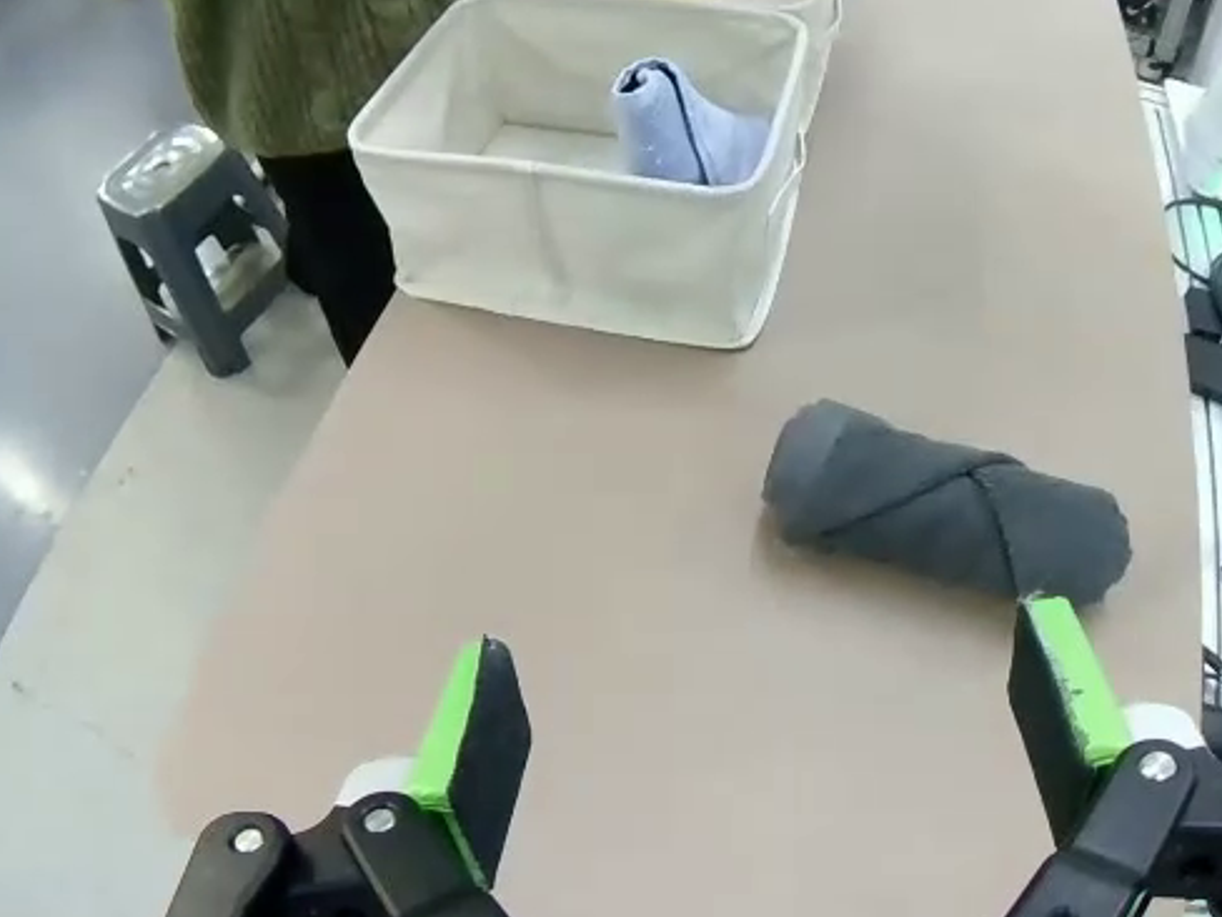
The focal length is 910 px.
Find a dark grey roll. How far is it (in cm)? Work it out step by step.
Location: (950, 504)
Opposite edges: (929, 579), (970, 447)
Apparent size = √((970 − 929)² + (579 − 447)²) = 138 px
True size ≈ 7.6 cm
Distance from the camera = focal length × true size ÷ apparent size = 910 × 7.6 ÷ 138 = 50.1 cm
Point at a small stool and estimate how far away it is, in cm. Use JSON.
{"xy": [186, 224], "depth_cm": 154.3}
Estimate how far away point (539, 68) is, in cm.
73.0
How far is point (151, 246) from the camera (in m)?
1.522
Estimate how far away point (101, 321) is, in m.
1.879
